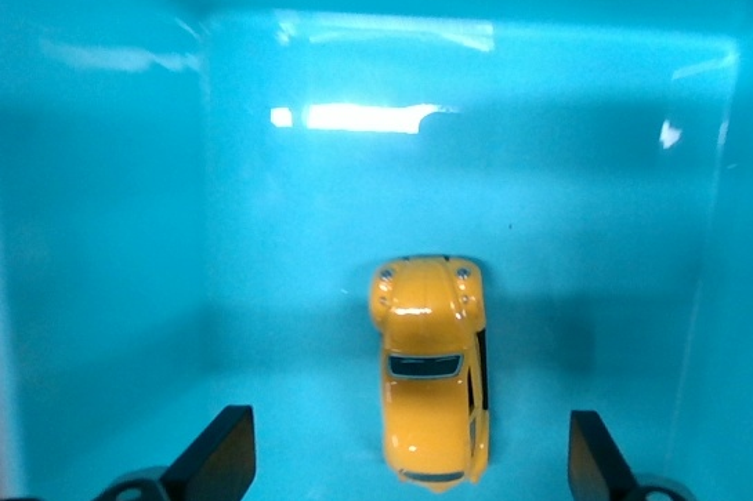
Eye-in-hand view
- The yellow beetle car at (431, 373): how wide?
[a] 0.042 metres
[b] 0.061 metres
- a
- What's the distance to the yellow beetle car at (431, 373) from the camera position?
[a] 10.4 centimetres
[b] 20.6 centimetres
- b
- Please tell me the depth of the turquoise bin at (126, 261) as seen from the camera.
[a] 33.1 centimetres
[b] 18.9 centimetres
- b
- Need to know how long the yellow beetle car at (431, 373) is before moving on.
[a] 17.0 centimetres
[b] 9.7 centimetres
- b
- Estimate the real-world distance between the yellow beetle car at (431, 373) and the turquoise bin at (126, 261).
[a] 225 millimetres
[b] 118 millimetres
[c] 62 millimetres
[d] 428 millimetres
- b
